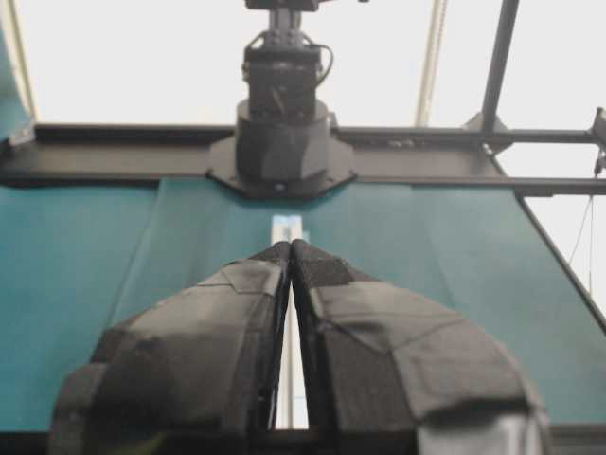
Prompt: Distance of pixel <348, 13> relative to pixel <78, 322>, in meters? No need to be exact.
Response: Estimated: 1.1 meters.

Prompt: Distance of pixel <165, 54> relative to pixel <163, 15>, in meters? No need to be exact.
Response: Estimated: 0.1 meters.

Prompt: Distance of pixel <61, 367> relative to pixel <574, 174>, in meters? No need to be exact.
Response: Estimated: 0.7 meters.

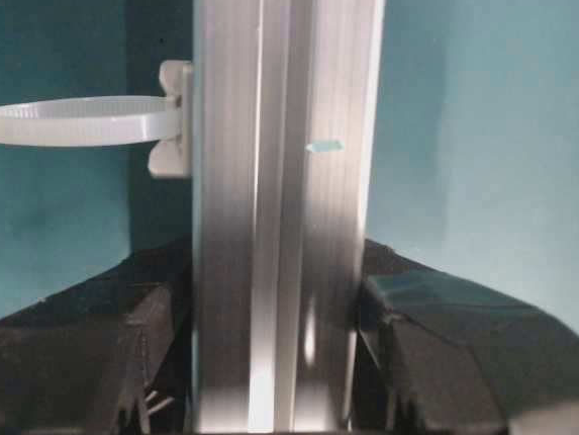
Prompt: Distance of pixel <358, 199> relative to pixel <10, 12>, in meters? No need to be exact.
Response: Estimated: 0.1 meters.

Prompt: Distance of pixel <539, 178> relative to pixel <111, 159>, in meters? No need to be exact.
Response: Estimated: 0.1 meters.

